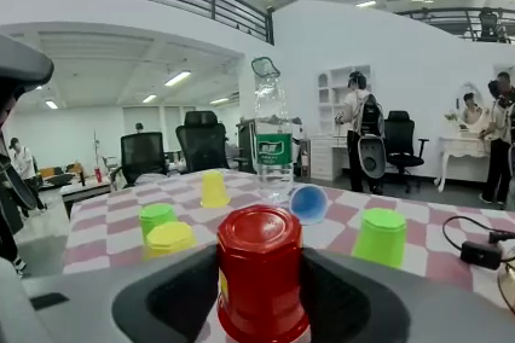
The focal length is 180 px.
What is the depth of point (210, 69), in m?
4.467
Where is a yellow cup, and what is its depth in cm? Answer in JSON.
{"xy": [169, 238], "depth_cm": 16.1}
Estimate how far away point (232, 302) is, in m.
0.079
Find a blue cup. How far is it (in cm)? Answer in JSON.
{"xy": [308, 202], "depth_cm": 34.0}
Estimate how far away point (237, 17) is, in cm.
327.5
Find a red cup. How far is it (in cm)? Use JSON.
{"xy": [260, 312], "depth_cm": 7.4}
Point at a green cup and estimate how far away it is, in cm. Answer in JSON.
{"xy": [381, 238], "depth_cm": 15.7}
